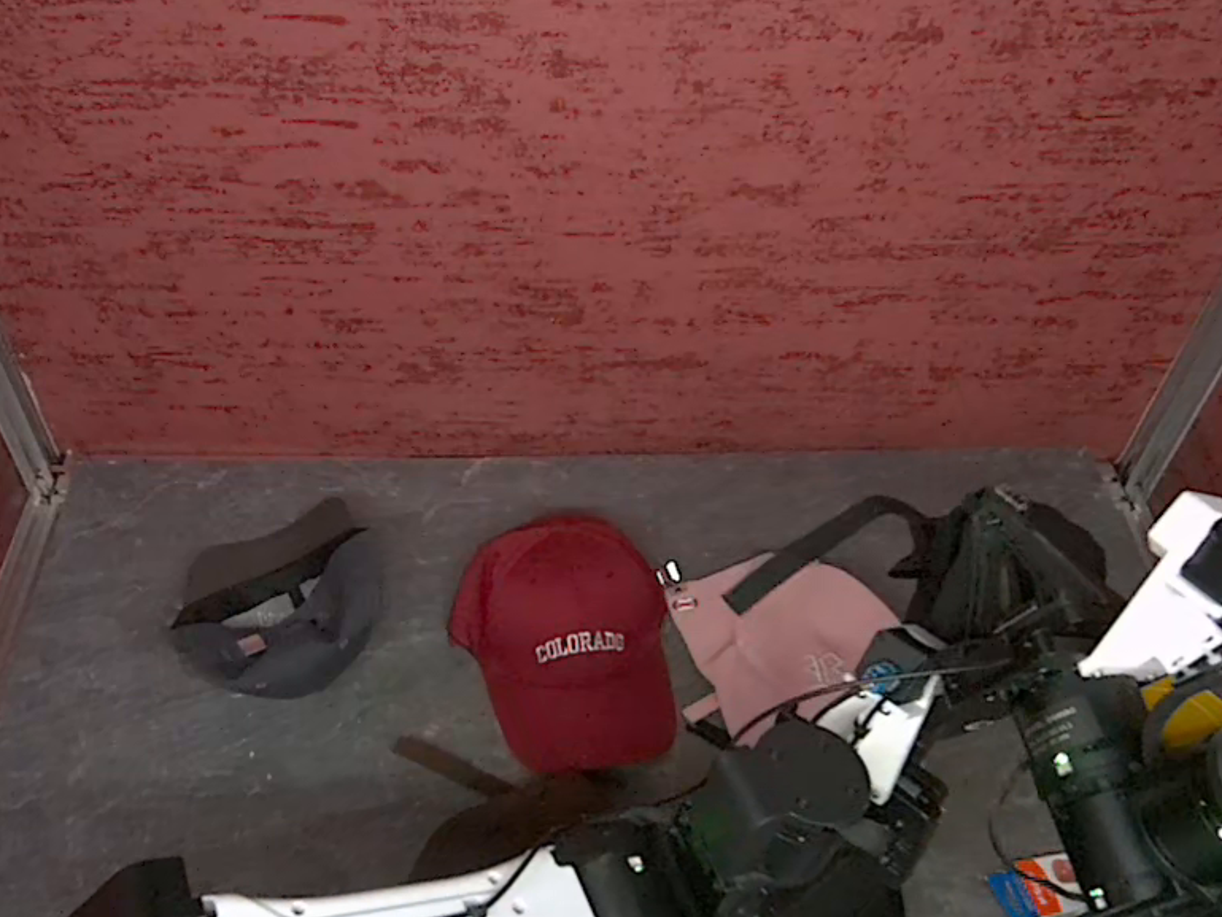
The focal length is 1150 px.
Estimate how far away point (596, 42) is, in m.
0.903
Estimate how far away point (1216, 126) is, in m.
0.971
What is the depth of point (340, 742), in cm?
101.7
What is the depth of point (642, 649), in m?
1.053
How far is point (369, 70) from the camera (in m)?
0.926
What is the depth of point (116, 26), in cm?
90.2
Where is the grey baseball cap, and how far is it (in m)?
(275, 611), 1.087 m
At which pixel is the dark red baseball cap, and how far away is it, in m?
(569, 630), 0.996 m
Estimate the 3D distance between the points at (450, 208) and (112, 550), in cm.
48.0
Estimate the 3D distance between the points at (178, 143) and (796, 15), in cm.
51.8
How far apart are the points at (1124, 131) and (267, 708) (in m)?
0.890
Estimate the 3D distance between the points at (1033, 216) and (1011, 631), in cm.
62.2
